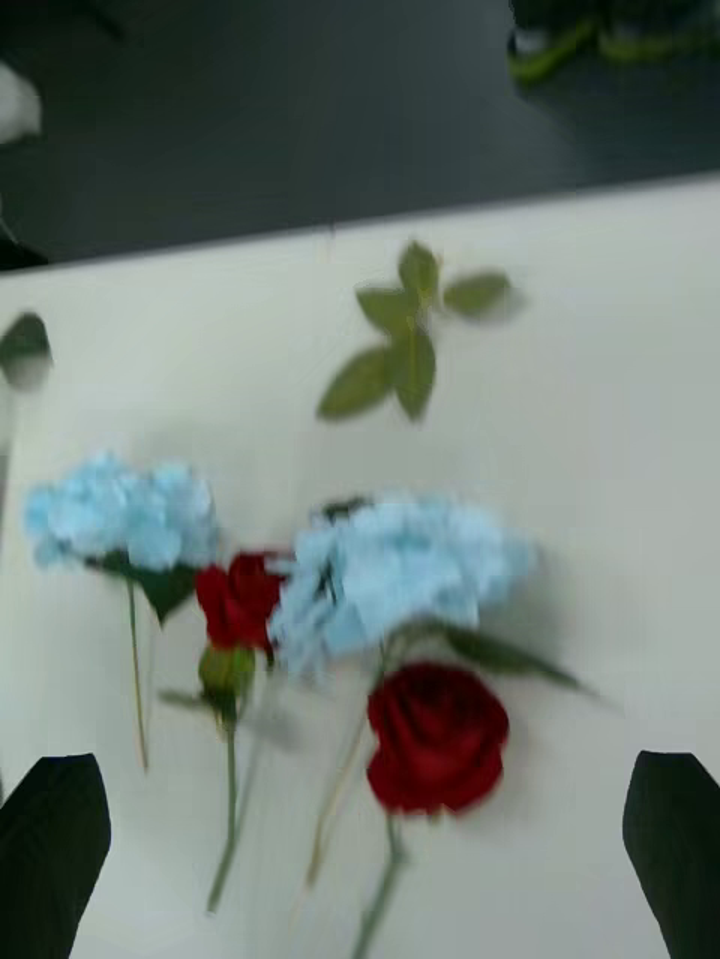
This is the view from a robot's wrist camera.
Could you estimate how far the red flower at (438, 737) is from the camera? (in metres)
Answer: 0.330 metres.
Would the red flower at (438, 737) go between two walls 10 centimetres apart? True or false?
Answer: True.
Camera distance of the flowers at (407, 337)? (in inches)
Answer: 16.0 inches.
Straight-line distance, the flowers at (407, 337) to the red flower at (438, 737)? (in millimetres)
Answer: 255 millimetres.
